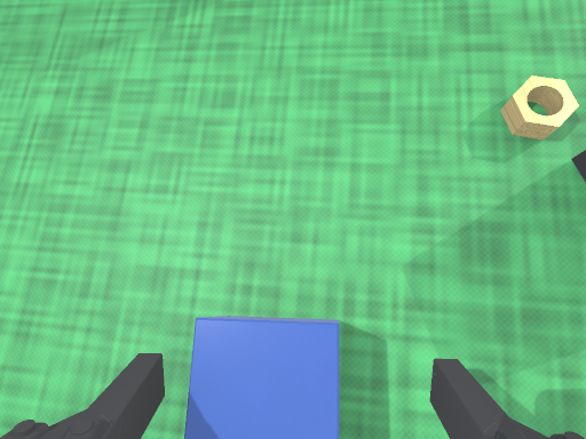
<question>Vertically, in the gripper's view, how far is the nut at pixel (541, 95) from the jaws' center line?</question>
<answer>That's 11.1 centimetres up, gripper frame.</answer>
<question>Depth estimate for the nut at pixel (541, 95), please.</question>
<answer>Its depth is about 17.7 centimetres.</answer>
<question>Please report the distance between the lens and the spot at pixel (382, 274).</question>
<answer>The depth is 17.1 centimetres.</answer>
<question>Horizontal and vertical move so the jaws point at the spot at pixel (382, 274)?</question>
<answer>Shift it 4.2 centimetres right and 2.3 centimetres up.</answer>
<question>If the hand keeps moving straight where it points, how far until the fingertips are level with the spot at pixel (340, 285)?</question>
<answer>Approx. 4.7 centimetres.</answer>
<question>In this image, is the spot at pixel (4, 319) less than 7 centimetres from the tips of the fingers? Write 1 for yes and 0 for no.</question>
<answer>0</answer>
